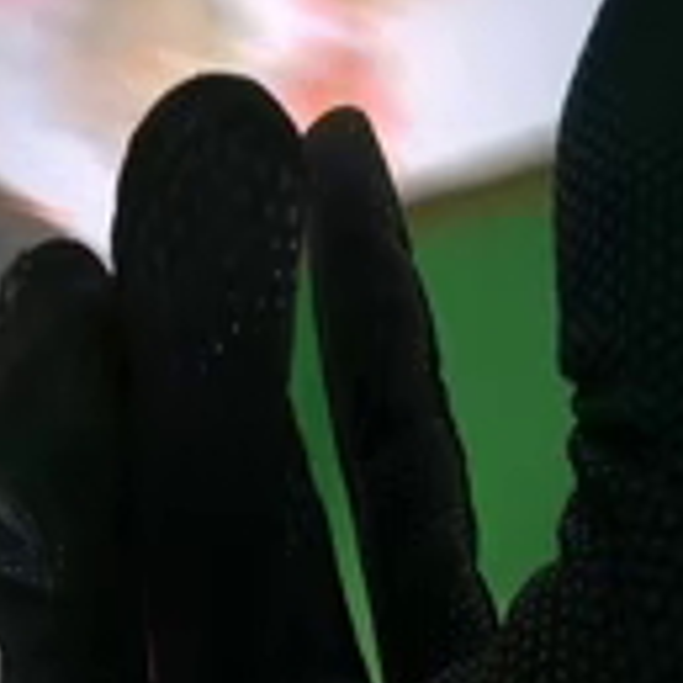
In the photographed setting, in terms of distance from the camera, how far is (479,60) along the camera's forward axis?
282 mm

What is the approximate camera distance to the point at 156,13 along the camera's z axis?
0.720ft

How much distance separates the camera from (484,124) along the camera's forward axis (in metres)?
0.325

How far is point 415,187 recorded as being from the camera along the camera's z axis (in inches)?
14.69

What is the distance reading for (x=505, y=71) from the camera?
0.953 ft

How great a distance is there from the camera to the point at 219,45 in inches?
9.46

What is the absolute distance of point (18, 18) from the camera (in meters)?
0.207

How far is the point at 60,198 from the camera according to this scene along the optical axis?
310 mm

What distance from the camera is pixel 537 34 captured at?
273mm
